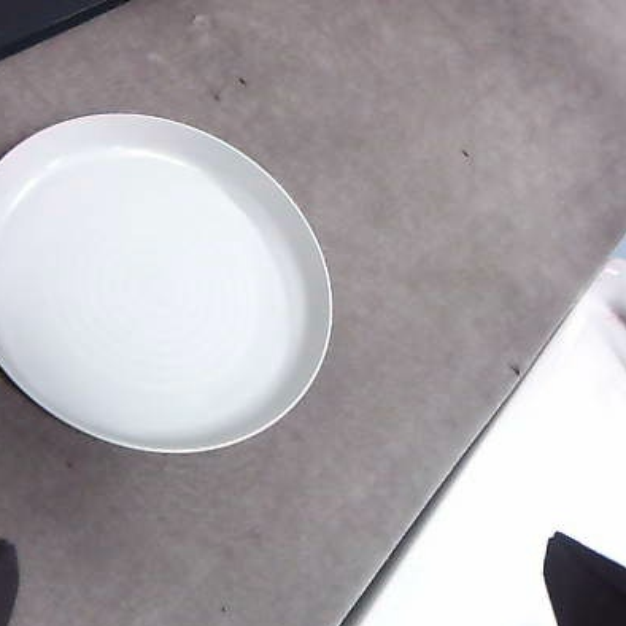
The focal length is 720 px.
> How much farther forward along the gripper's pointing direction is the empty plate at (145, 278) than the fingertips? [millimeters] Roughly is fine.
266 mm.
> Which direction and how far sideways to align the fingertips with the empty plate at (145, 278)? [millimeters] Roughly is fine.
73 mm to the left.
